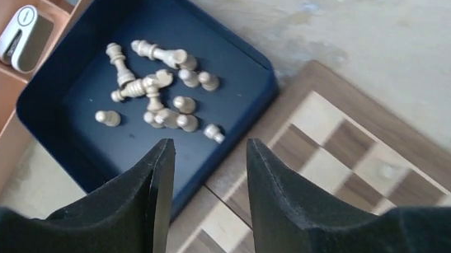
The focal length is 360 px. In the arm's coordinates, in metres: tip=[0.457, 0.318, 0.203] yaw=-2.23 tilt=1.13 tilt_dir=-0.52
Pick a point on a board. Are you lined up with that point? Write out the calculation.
Board: at (344, 144)
Going straight down, the gripper lands at: (267, 168)
Offset right in the image ≈ 0.066 m
Offset up in the image ≈ 0.017 m
Image right, in the arm's axes = (cos(yaw), sin(yaw)) = (cos(-2.23), sin(-2.23)) = (-0.612, -0.790)
Image up, in the arm's axes = (-sin(yaw), cos(yaw)) = (0.790, -0.612)
Move = offset right * image right + offset up * image up = 0.066 * (-0.612, -0.790) + 0.017 * (0.790, -0.612) = (-0.027, -0.063) m
Target = tip + move = (0.457, 0.318) + (-0.027, -0.063) = (0.430, 0.255) m
Length of the move = sqrt((-0.027)^2 + (-0.063)^2) = 0.069 m
Lined up (within 0.02 m)? 0.069 >= 0.02, so no
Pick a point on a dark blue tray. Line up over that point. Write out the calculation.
Dark blue tray: at (80, 91)
Going straight down, the gripper lands at: (267, 168)
Offset right in the image ≈ -0.197 m
Offset up in the image ≈ 0.084 m
Image right, in the arm's axes = (cos(yaw), sin(yaw)) = (cos(-2.23), sin(-2.23)) = (-0.612, -0.790)
Image up, in the arm's axes = (-sin(yaw), cos(yaw)) = (0.790, -0.612)
Move = offset right * image right + offset up * image up = -0.197 * (-0.612, -0.790) + 0.084 * (0.790, -0.612) = (0.187, 0.104) m
Target = tip + move = (0.457, 0.318) + (0.187, 0.104) = (0.644, 0.422) m
Length of the move = sqrt(0.187^2 + 0.104^2) = 0.214 m
Already lined up (within 0.02 m)? 0.214 >= 0.02, so no
